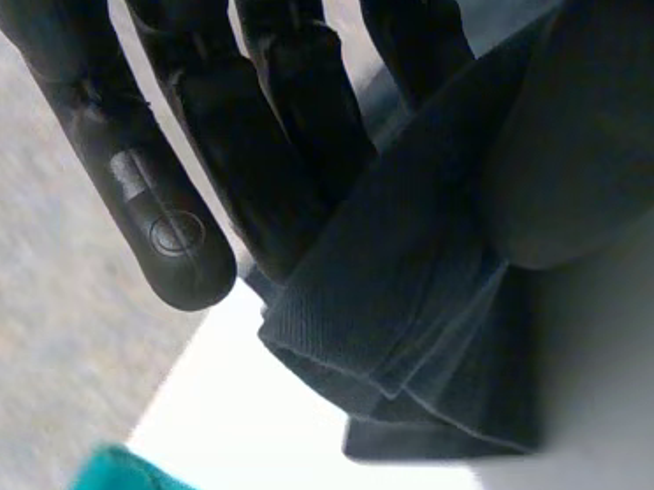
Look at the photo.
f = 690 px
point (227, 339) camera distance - 0.563 m
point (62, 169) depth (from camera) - 0.628 m
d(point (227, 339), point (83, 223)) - 0.184 m
